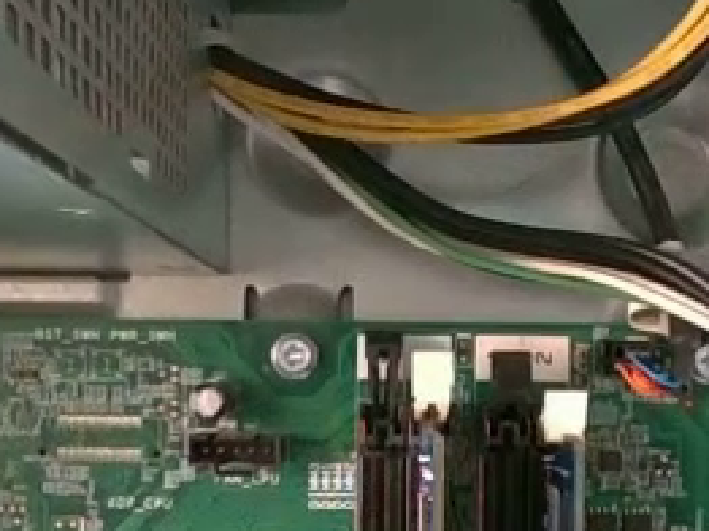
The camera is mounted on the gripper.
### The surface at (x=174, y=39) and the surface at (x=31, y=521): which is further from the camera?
the surface at (x=31, y=521)

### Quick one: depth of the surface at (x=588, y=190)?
7.8 inches

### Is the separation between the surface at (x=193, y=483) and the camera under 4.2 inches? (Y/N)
N

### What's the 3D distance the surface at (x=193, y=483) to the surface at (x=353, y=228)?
2.1 inches

